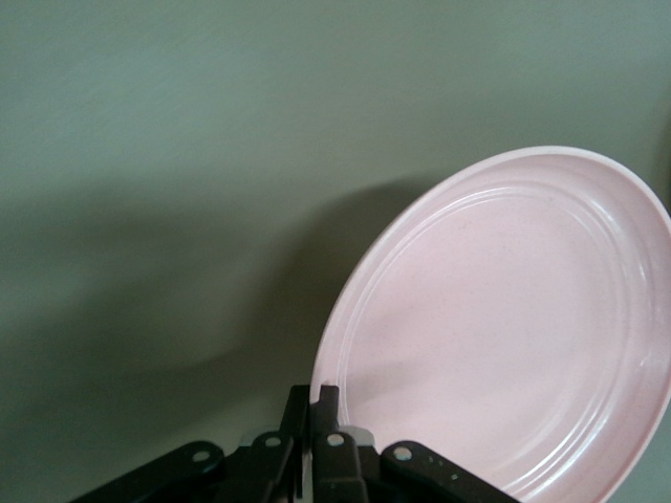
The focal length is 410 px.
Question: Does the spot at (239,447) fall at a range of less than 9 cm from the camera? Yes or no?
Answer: No.

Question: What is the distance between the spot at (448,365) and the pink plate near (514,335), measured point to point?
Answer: 3.4 cm.

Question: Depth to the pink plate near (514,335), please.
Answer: 17.9 cm.

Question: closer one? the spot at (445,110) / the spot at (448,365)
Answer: The spot at (448,365).

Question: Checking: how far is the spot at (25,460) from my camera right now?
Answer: 18.6 cm.

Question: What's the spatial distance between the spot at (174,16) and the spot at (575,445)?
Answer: 27.2 cm.

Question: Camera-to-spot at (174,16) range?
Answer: 17.4 cm.

